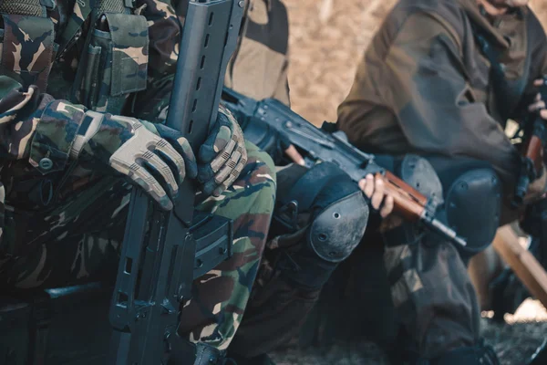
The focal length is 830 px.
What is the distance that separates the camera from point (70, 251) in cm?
185

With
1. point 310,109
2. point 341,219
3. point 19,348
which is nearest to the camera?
point 19,348

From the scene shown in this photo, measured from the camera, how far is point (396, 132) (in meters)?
2.89

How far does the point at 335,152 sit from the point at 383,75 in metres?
0.45

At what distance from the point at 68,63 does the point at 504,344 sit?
2.02m

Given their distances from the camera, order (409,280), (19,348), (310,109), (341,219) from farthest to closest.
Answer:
(310,109) > (409,280) > (341,219) > (19,348)

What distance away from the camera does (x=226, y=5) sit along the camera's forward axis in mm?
1652

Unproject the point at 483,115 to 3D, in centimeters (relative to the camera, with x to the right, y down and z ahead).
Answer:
(71, -23, 279)

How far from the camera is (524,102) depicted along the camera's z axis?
3.15 meters

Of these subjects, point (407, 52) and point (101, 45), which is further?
point (407, 52)

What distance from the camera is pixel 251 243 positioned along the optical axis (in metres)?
1.95

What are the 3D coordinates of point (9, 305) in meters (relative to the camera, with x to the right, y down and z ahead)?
(-0.56, 0.26, 1.77)

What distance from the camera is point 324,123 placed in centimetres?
290

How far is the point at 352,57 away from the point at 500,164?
1584 mm

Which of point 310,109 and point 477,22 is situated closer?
point 477,22

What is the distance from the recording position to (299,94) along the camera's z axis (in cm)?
407

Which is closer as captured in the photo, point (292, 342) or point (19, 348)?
point (19, 348)

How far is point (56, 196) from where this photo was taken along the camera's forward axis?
1761 mm

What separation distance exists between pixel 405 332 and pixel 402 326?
0.04m

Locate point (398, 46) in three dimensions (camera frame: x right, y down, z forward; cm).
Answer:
(43, -46, 283)

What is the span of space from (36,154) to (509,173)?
1.88 m

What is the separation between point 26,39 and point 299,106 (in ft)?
7.97

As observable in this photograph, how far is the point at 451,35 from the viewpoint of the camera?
2830 millimetres
